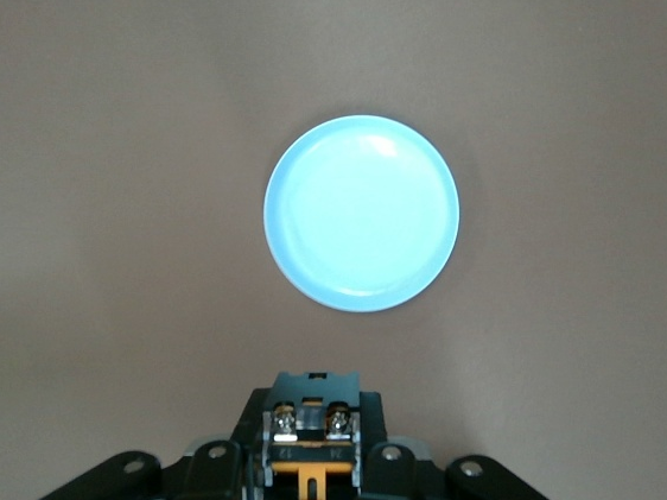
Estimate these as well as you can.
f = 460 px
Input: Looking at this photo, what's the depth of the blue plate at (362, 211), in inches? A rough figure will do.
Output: The camera is 18 in from the blue plate at (362, 211).
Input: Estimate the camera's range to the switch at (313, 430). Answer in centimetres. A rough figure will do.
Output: Maybe 14 cm.
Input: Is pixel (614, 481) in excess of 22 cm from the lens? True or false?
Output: true
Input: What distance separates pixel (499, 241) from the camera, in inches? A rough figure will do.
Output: About 18 in.
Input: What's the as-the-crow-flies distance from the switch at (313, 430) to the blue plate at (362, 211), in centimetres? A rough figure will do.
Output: Somewhere around 33 cm.
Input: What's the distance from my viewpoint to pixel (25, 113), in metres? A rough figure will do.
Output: It's about 0.48 m away.
